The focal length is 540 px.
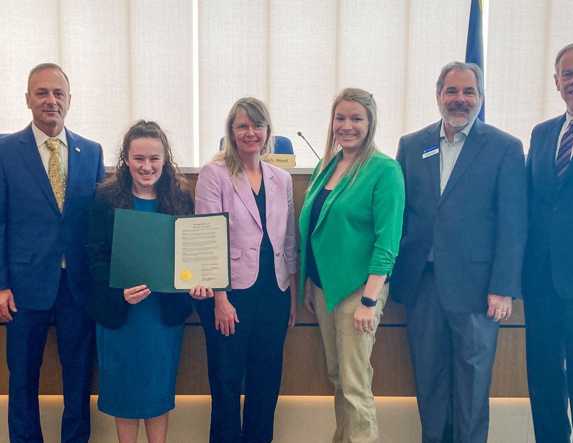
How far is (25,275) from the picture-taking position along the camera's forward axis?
1.96 m

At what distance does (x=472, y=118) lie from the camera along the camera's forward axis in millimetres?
2178

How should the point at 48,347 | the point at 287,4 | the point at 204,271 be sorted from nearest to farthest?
the point at 204,271 < the point at 48,347 < the point at 287,4

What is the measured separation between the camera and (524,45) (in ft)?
15.2

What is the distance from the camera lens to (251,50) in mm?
4426

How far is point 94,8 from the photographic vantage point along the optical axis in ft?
14.1

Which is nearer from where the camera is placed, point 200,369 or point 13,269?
point 13,269

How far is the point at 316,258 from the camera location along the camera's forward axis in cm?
205

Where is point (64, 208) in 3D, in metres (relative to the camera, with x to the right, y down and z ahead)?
(-0.84, -0.05, 2.00)

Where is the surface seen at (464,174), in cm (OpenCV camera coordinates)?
(67, -17, 212)

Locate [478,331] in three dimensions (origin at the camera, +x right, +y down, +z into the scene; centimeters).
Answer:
(74, 43, 213)

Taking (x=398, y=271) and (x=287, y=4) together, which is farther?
(x=287, y=4)

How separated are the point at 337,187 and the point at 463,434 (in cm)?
112

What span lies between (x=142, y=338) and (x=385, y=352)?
114 cm

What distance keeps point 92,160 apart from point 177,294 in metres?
0.64

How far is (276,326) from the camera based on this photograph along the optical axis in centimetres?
206

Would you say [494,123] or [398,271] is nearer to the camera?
[398,271]

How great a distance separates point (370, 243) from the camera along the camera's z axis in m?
2.02

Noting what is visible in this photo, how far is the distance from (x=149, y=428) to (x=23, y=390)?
1.70ft

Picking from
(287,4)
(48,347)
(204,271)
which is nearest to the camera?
(204,271)

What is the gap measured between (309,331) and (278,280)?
522 mm

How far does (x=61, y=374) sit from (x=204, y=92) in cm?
270

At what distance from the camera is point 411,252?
218cm
